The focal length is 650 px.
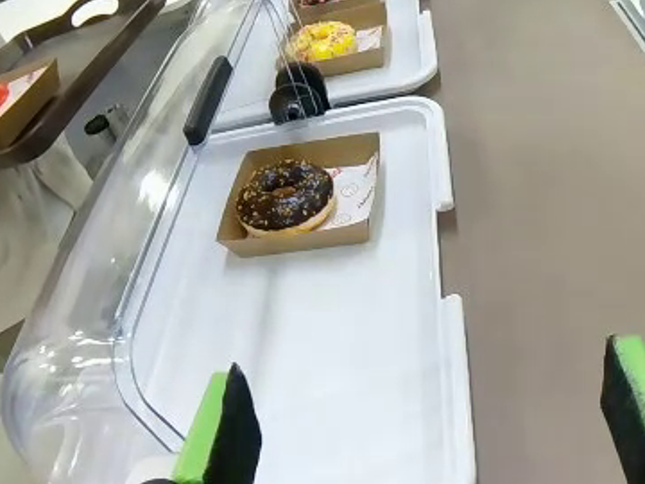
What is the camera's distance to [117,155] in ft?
1.425

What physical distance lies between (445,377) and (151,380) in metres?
0.242

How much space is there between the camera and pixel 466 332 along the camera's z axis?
46.7cm

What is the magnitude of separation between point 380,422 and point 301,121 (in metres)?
0.360

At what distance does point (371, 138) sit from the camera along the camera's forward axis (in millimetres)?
623

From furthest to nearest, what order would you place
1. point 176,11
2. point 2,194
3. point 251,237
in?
point 176,11 > point 2,194 > point 251,237

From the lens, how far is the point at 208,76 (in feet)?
1.416

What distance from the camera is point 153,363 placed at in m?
0.528

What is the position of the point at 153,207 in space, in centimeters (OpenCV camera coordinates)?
(-10.0, -1.9, 37.4)

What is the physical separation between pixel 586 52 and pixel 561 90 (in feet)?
0.275

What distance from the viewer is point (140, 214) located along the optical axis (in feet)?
1.218

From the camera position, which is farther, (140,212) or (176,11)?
(176,11)

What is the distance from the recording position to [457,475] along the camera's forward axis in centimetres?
36.6

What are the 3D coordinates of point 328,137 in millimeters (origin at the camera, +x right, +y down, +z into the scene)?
(6, -103, 636)

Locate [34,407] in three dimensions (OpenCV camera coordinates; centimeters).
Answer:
(-15.6, 9.2, 32.3)

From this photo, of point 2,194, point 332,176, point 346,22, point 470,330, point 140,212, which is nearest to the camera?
point 140,212

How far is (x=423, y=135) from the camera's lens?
0.630m

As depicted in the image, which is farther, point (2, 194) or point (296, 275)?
point (2, 194)

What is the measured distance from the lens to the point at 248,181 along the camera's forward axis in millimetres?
621

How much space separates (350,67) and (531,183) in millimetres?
304

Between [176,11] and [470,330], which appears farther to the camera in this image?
[176,11]

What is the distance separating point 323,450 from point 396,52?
1.691ft

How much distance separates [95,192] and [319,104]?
31.5cm
